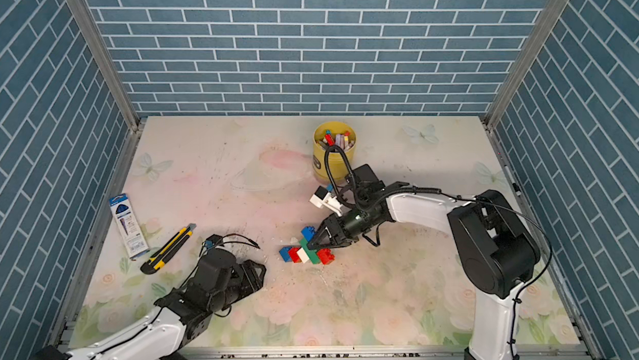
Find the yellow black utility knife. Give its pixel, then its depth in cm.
(157, 261), 90.8 cm
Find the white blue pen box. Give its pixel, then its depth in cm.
(131, 233), 95.9 cm
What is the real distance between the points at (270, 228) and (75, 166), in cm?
52.2
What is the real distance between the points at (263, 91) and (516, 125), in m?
0.79
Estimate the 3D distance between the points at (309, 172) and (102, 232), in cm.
58.5
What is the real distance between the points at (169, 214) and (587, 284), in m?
1.03
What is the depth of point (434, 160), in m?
1.14
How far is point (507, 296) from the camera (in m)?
0.55
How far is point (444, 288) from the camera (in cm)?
89.1
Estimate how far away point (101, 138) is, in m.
1.08
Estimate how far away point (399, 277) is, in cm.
90.5
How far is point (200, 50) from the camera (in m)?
1.07
